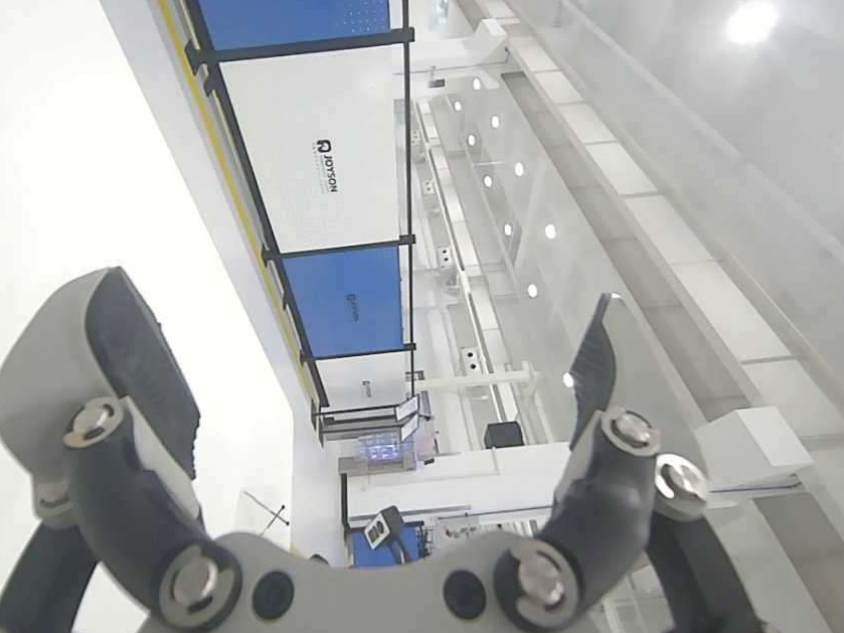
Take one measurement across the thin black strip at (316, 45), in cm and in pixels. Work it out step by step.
Physical size ≈ 106.0 cm
Endpoints: (199, 59), (414, 34)
Size in pixels = √((414 - 199)² + (59 - 34)²) = 216 px
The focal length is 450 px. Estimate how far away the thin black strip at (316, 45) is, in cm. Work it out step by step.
Distance = focal length · physical size / size in pixels = 450 · 106.0 / 216 = 220.8 cm
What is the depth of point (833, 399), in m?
3.61
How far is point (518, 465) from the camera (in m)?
4.28
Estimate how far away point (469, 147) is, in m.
7.94
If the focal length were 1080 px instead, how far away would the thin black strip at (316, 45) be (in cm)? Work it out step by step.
Distance = focal length · physical size / size in pixels = 1080 · 106.0 / 216 = 530.0 cm
